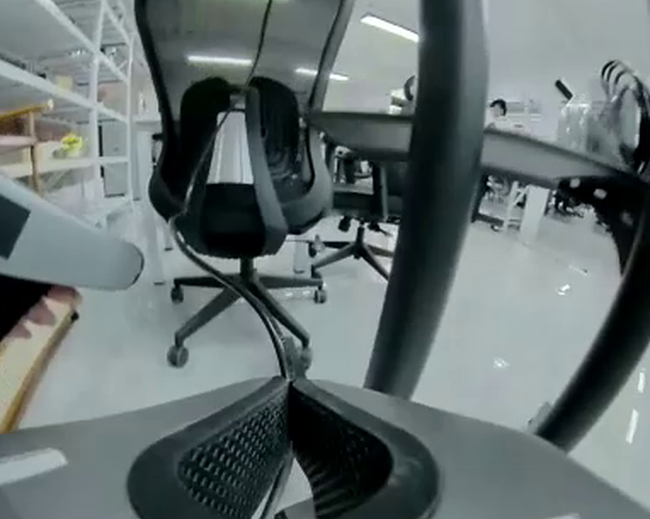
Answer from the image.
### Report the depth value at the spot at 164,363.
67.4 cm

### Is the spot at 176,313 more than 200 cm from where the picture was taken? (Y/N)
N

### How far off is the spot at 264,276 from whoever took this picture?
98.8 cm

### What distance is the spot at 356,266 from the camera at?
148.0 cm

### I want to know how far the spot at 96,215 is from the camera.
163.6 cm

### nearer the camera? the spot at 211,230 or the spot at 368,199
The spot at 211,230

### Straight-line distance, the spot at 368,199 to the spot at 176,313?
92.5 cm

### What's the 3D distance the spot at 264,276 to the spot at 211,230?
44.1 cm

